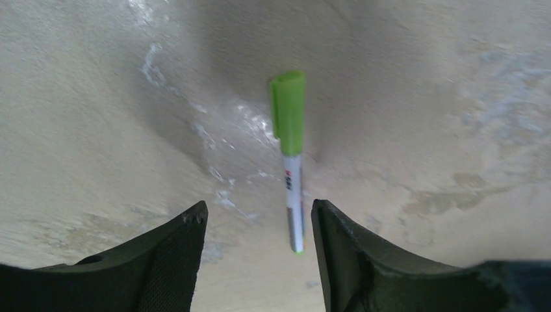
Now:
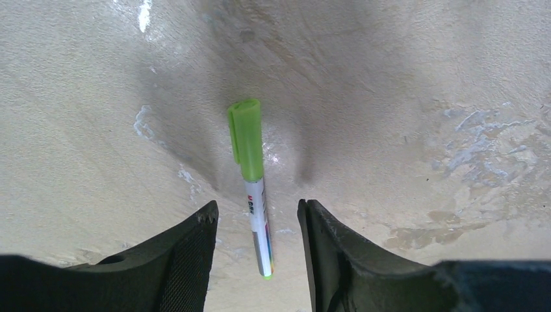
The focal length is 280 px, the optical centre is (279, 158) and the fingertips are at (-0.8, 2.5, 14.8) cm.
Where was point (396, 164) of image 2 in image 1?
[424, 118]
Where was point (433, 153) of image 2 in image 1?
[465, 105]
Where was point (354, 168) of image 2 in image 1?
[379, 121]
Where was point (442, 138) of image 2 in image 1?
[476, 86]
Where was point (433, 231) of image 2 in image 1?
[455, 195]
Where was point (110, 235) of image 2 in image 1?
[117, 198]
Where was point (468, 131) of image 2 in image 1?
[506, 79]
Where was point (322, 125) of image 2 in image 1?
[348, 70]
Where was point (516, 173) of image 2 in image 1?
[550, 129]
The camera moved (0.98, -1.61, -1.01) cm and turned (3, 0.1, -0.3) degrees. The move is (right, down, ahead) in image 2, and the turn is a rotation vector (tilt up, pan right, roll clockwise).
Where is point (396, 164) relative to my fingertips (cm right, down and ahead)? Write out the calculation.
In image 1: (424, 118)
Lens distortion: small
With the camera's turn undone = (424, 118) rotated by (-3, -0.1, 0.3) degrees = (423, 134)
Disparity in y = 134 - 164 = -30 px
Pixels from centre = 134 - 158 = -24 px
Depth = (focal length · move down - pixels from centre · move ahead) / disparity = (280 · (-1.61) - (-24) · (-1.01)) / (-30) = (-450.8 - 24.24) / (-30) = -475.04 / (-30) = 15.8 cm
Right of the camera = (x - centre x) · depth / focal length = (396 - 279) · 15.8 / 280 = 6.6 cm
Down from the camera = (y - centre y) · depth / focal length = (164 - 158) · 15.8 / 280 = 0.3 cm
From the fingertips = (right, down, depth) - fingertips = (6.6, 0.3, 15.8) - (-0.8, 2.5, 14.8) = (7.4, -2.2, 1.0) cm
Between the fingers? no
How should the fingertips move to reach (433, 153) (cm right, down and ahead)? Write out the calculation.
In image 1: (465, 105)
Lens distortion: small
With the camera's turn undone = (465, 105) rotated by (-3, -0.1, 0.3) degrees = (463, 121)
Disparity in y = 121 - 153 = -32 px
Pixels from centre = 121 - 158 = -37 px
Depth = (focal length · move down - pixels from centre · move ahead) / disparity = (280 · (-1.61) - (-37) · (-1.01)) / (-32) = (-450.8 - 37.37) / (-32) = -488.17 / (-32) = 15.3 cm
Right of the camera = (x - centre x) · depth / focal length = (433 - 279) · 15.3 / 280 = 8.4 cm
Down from the camera = (y - centre y) · depth / focal length = (153 - 158) · 15.3 / 280 = -0.3 cm
From the fingertips = (right, down, depth) - fingertips = (8.4, -0.3, 15.3) - (-0.8, 2.5, 14.8) = (9.2, -2.8, 0.5) cm
Between the fingers? no
